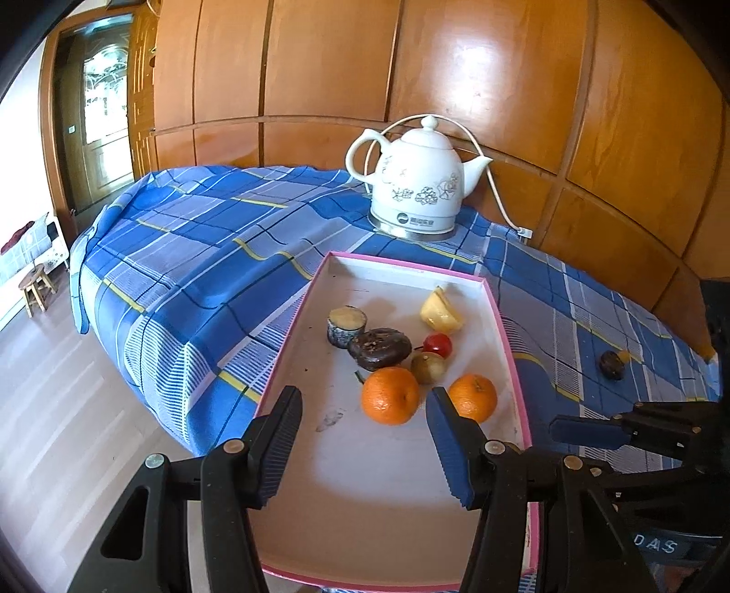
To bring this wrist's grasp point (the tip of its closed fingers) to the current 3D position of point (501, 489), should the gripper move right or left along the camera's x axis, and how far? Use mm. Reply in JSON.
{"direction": "right", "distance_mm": 36}

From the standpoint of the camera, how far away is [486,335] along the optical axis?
0.272m

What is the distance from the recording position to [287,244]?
364 millimetres

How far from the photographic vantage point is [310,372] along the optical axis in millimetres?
226

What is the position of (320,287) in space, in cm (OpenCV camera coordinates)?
(-4.4, -3.3, 29.3)

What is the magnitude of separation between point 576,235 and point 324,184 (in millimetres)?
582

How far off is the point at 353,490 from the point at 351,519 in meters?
0.021

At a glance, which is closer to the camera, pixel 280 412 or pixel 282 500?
pixel 280 412

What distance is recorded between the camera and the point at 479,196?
52.3 cm

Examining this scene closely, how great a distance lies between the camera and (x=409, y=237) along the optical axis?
429mm

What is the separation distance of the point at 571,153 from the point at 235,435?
677 millimetres

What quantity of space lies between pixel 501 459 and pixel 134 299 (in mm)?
391

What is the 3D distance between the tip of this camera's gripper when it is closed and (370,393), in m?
0.053

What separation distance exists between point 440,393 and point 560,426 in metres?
0.106

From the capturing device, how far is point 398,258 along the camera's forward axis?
0.374 metres

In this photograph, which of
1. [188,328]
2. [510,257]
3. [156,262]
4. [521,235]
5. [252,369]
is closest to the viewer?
[252,369]

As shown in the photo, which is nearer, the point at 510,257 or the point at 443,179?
the point at 443,179

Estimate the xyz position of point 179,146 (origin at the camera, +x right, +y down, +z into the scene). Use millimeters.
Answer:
(-746, -700, 797)

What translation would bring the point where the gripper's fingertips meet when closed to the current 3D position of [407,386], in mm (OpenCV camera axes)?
(31, 11, 55)

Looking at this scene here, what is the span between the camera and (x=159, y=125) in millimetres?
772

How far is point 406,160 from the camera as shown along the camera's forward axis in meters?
0.363

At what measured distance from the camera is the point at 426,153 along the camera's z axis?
353mm

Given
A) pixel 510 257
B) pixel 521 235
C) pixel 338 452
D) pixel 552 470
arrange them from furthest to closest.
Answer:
pixel 521 235 > pixel 510 257 > pixel 338 452 > pixel 552 470

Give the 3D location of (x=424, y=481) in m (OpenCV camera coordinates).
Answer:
(0.042, 0.112, 0.166)

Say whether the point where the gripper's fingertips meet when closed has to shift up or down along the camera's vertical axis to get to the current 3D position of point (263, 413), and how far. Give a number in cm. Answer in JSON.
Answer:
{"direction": "down", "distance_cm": 2.9}

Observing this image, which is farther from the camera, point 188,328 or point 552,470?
point 188,328
